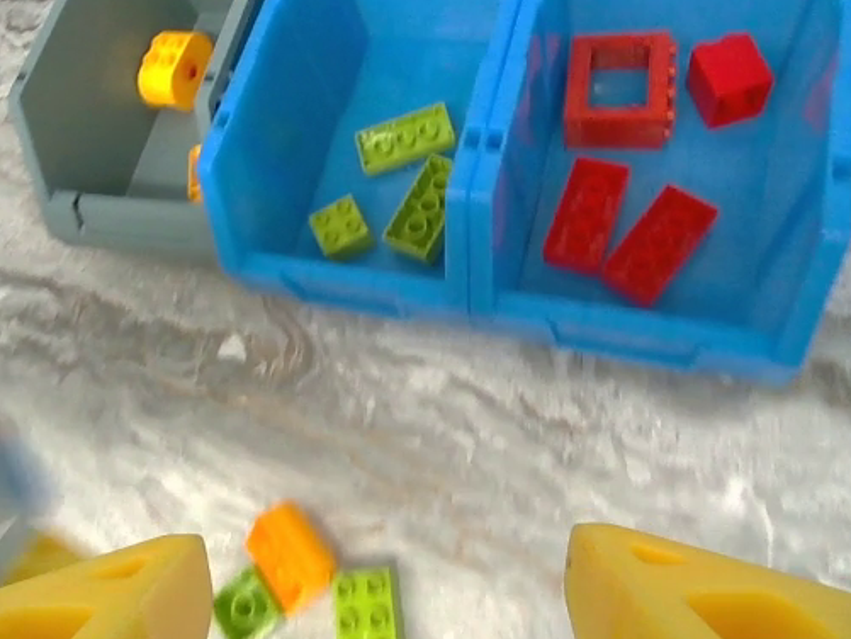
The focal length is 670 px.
**Which way would a fan aimed from the orange brick located at (x=296, y=561) at the small red plastic lego brick located at (x=729, y=79) push the air, left or right as seen by the camera?**
Right.

**Reading the image from its right edge, does the orange brick located at (x=296, y=561) come later than the small red plastic lego brick located at (x=729, y=79)?**
Yes.

**If the glossy red brick located at (x=661, y=240) were dragged vertically to the bottom of the photo, would the bottom-left quarter contain it?**
No.

**If this image loads line by line from the top down, which of the glossy red brick located at (x=661, y=240) or the orange brick located at (x=296, y=561) appears on screen first?**
The glossy red brick.

